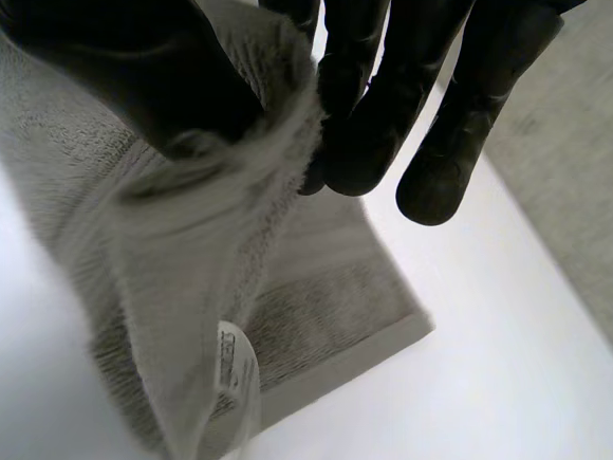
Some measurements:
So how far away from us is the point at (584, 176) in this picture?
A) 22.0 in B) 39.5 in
A)
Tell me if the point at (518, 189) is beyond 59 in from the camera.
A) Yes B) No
B)
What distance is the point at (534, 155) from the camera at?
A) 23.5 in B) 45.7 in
A)
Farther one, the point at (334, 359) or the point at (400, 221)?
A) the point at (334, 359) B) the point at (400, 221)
B)
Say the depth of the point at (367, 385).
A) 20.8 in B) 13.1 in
B)
